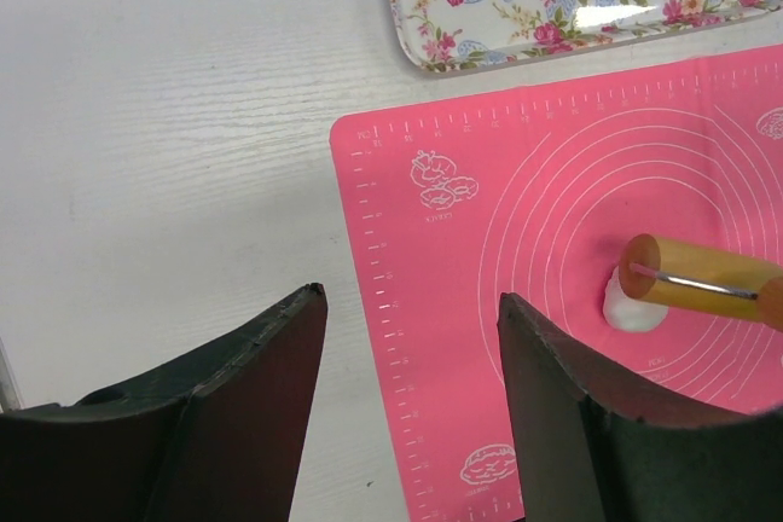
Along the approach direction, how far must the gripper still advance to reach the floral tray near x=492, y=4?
9.4 inches from the fingertips.

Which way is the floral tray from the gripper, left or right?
Should be right.

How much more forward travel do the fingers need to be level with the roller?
Close to 3.3 inches.

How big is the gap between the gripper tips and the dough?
Roughly 10.5 inches.

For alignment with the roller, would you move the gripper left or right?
Looks like right.

